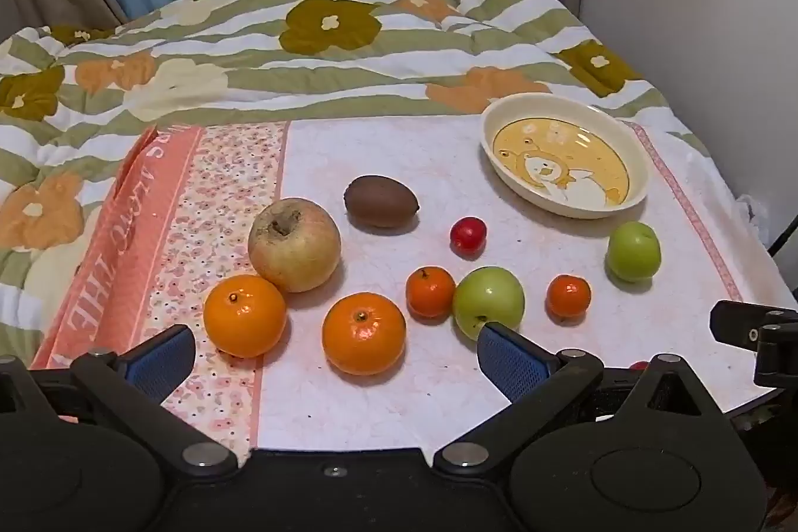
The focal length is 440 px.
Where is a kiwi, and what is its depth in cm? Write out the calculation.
Location: (380, 200)
Endpoints: (344, 199), (419, 208)
Size in pixels = √((419 - 344)² + (208 - 199)²) = 76 px
Actual size ≈ 6.6 cm
Depth = focal length × actual size / size in pixels = 440 × 6.6 / 76 = 38.2 cm
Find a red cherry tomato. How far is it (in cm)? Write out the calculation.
Location: (468, 236)
Endpoints: (468, 217), (468, 259)
Size in pixels = 259 - 217 = 42 px
Actual size ≈ 3.5 cm
Depth = focal length × actual size / size in pixels = 440 × 3.5 / 42 = 36.7 cm
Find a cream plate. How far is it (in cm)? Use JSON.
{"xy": [637, 167], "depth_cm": 39.9}
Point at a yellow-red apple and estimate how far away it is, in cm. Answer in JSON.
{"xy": [294, 243], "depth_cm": 31.6}
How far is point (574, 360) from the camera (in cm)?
9.0
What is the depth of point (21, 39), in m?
0.998
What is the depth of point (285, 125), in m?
0.517
